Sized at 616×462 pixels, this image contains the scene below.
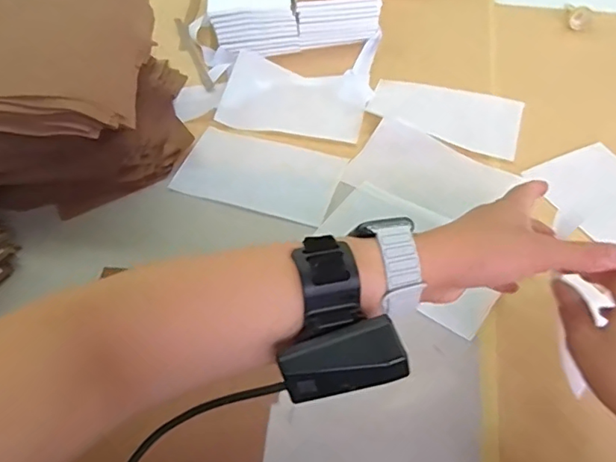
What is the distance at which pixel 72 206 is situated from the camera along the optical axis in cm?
57.4

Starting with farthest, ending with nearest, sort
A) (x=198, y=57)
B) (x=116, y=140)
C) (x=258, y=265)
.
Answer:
(x=198, y=57) → (x=116, y=140) → (x=258, y=265)

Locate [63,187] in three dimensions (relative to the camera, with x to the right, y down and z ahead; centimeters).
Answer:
(-26.8, -4.8, 56.8)

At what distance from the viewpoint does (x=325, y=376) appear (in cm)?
30.0

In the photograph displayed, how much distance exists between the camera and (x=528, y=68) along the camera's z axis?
2.380ft

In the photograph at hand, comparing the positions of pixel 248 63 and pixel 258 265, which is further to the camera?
pixel 248 63

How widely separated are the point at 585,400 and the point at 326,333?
0.865 ft

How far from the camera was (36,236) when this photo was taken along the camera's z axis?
556 mm

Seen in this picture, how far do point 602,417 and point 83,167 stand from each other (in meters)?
0.533

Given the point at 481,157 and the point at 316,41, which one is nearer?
the point at 481,157

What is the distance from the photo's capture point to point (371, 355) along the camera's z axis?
300 mm

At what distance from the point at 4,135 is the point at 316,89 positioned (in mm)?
371

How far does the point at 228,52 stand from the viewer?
0.735m

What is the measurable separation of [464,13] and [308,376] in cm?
69.7

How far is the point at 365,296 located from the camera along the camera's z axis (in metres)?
0.325

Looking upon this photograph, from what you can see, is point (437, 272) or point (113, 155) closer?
point (437, 272)

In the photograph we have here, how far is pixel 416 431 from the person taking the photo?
0.422 m

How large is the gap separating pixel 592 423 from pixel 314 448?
8.54 inches

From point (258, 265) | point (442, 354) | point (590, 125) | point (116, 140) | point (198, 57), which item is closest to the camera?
point (258, 265)

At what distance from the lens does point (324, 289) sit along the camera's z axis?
0.317 metres

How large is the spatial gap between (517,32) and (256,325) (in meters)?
0.658

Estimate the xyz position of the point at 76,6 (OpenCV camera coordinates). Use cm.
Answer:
(-27.3, -26.4, 60.9)

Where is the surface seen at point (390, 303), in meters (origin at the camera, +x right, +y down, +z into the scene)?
(0.050, 0.045, 0.337)
